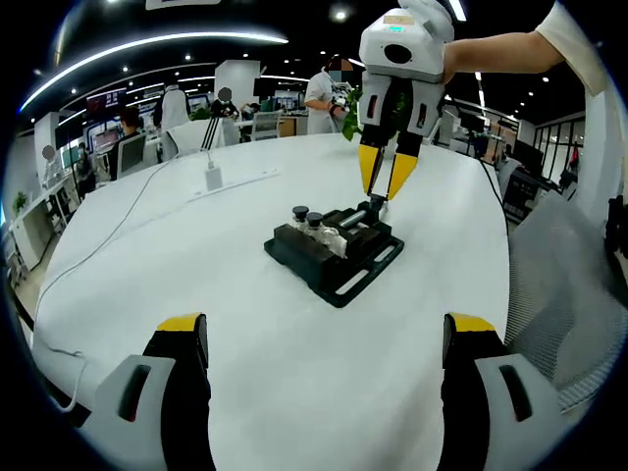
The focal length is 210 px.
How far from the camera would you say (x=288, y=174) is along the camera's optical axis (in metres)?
0.542

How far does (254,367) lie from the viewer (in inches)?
5.31

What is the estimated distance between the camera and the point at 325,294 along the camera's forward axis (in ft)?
0.662

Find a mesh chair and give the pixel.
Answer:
[559,285]

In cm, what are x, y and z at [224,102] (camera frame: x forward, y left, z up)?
(308.8, 183.9, 237.2)

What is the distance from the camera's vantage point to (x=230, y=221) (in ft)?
1.070

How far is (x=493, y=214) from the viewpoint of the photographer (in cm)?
41.8

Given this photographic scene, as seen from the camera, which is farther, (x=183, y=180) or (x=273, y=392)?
(x=183, y=180)

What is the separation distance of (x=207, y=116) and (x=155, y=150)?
0.897m

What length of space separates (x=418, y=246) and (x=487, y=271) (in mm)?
124

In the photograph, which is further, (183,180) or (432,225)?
(183,180)

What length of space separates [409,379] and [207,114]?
3311 mm

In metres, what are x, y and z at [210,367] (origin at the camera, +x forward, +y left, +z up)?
(0.126, 0.093, -0.117)

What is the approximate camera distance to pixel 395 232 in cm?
32.1

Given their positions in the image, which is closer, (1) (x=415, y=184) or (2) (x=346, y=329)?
(2) (x=346, y=329)

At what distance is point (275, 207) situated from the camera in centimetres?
37.2

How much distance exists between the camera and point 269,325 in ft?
0.568

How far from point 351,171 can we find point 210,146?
0.789 m
